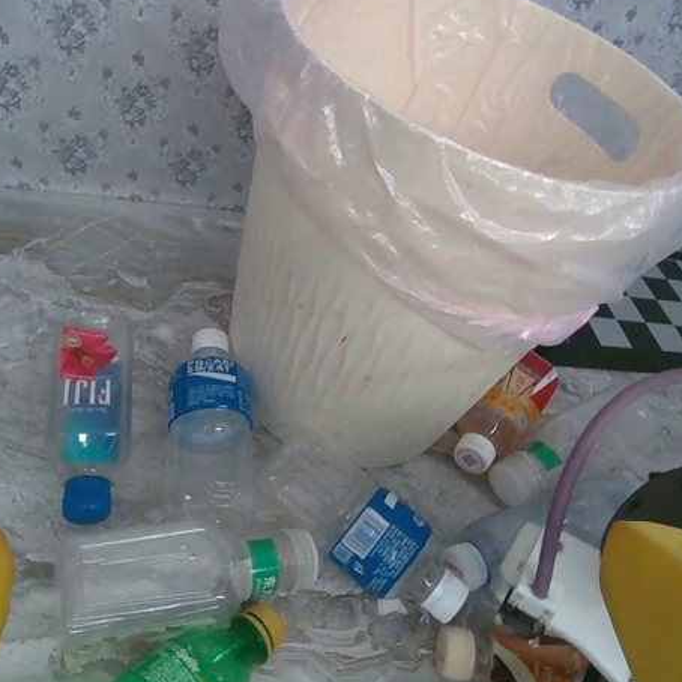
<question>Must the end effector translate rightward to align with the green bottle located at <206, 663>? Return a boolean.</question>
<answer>False</answer>
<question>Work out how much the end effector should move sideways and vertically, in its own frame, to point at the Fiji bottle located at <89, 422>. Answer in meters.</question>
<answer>Move the gripper 0.143 m to the left and 0.151 m down.</answer>
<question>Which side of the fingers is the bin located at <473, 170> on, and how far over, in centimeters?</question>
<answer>7.2 cm to the right or so.</answer>
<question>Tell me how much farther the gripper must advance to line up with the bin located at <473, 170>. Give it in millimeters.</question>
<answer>The bin located at <473, 170> is 188 mm ahead.</answer>
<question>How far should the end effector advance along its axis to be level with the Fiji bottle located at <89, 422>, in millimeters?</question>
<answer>262 mm in the pointing direction.</answer>
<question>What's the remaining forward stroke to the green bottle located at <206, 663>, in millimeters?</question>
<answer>That'd be 143 mm.</answer>
